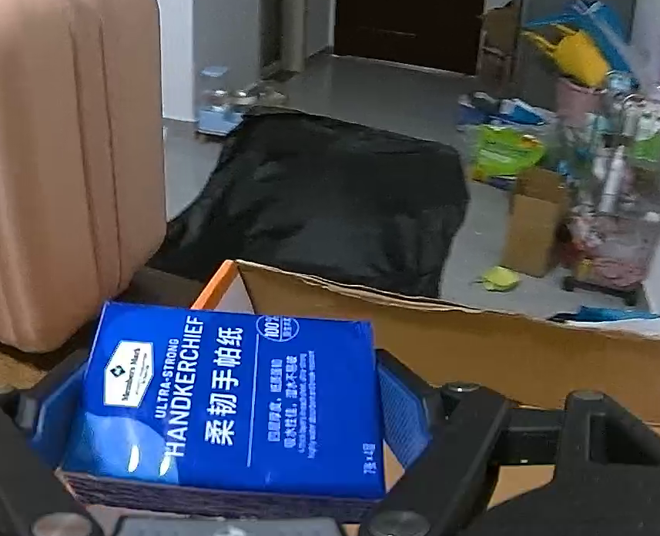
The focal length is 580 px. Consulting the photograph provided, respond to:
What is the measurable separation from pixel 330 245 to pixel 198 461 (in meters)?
0.951

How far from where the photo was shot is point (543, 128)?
2380 millimetres

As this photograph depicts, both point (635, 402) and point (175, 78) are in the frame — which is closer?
point (635, 402)

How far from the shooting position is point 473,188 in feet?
8.044

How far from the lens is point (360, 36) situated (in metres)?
4.405

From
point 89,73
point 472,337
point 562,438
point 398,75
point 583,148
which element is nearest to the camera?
point 562,438

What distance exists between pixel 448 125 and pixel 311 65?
55.98 inches

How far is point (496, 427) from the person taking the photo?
9.2cm

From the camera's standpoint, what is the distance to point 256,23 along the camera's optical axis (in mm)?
3092

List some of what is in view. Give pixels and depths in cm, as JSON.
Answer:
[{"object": "handkerchief pack", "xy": [236, 399], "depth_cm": 12.8}]

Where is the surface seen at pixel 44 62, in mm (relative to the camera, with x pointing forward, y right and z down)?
(239, -135, -98)

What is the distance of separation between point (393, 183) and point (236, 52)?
7.311ft

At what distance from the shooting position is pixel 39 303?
295 mm

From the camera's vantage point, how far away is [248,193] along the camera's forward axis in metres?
1.115

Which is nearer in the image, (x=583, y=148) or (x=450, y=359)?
(x=450, y=359)

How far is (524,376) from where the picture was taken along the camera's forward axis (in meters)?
0.334

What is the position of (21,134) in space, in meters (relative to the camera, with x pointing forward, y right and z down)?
(0.244, -0.148, -0.064)

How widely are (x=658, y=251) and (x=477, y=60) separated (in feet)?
9.909
